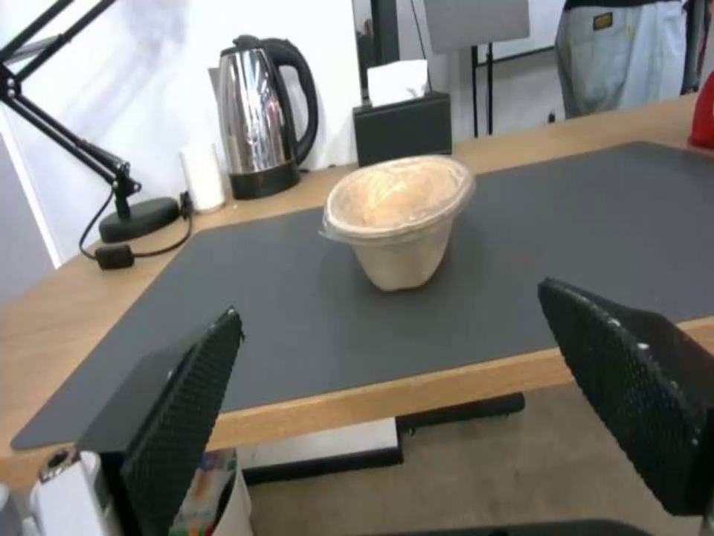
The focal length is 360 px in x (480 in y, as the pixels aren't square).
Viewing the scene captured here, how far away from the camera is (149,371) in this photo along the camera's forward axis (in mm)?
91

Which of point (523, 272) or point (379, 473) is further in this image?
point (379, 473)

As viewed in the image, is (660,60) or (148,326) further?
(660,60)

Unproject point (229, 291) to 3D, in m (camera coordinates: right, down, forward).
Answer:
(-0.138, 0.017, 0.400)

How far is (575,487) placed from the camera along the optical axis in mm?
1125

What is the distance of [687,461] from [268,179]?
717mm

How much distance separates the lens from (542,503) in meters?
1.103

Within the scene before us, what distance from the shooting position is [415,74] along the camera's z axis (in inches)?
29.50

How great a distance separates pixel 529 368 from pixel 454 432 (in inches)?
48.06

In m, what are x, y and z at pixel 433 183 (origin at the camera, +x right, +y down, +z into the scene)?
(0.089, -0.075, 0.411)

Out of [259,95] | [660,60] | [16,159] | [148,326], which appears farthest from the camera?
[660,60]

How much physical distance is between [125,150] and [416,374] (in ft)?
2.894

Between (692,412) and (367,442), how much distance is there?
1.312 meters

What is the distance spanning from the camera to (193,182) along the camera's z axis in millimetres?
687

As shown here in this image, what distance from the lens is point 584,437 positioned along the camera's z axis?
125.6 centimetres

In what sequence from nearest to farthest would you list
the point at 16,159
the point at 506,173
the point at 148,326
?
the point at 148,326 < the point at 506,173 < the point at 16,159

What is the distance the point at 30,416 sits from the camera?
11.53 inches

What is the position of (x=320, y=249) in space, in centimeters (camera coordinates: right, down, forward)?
(-4.2, -2.0, 45.2)

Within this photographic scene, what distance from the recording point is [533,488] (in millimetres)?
1140

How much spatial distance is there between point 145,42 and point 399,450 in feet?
3.818

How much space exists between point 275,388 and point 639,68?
4.265 feet

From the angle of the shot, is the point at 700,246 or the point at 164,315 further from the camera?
the point at 164,315

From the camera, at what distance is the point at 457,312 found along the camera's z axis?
0.958 feet
